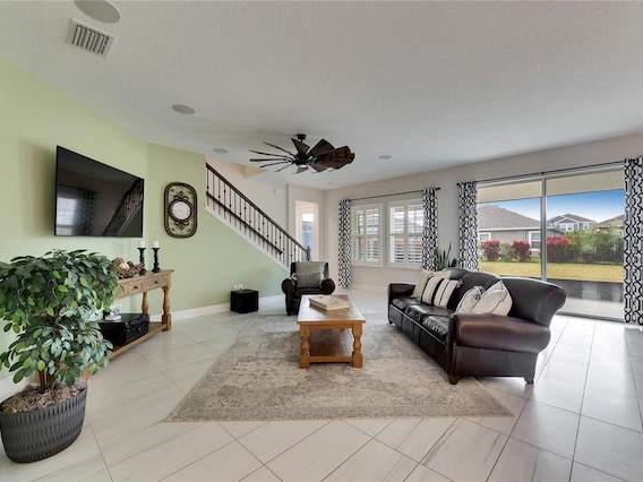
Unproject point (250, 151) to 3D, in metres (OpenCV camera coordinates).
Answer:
(-1.15, -1.46, 4.57)

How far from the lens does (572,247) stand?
4.79 metres

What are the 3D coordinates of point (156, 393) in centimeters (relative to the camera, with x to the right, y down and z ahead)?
(-139, 128, 237)

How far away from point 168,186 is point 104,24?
9.29ft

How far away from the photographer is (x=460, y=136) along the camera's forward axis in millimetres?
4150

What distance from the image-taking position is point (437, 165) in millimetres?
5785

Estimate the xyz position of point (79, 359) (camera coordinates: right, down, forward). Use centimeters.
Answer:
(-147, 72, 170)

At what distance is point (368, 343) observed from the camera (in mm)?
3460

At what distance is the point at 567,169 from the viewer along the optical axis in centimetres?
462

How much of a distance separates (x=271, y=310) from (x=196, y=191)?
2.48 m

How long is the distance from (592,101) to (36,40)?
17.2ft

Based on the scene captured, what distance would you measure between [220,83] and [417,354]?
347 cm

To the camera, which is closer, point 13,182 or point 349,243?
point 13,182

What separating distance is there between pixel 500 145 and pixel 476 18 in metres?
3.22

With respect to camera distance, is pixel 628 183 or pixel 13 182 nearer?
pixel 13 182

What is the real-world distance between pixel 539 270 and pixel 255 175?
603 centimetres

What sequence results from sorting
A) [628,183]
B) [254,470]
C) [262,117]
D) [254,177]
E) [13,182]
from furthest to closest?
[254,177] → [628,183] → [262,117] → [13,182] → [254,470]

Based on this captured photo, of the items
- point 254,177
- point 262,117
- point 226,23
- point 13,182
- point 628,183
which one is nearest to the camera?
point 226,23

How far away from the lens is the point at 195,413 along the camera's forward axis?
2.06 metres

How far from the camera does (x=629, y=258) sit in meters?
4.14

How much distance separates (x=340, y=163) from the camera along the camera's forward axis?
3652 millimetres

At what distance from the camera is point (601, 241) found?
180 inches

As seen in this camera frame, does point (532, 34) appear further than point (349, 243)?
No
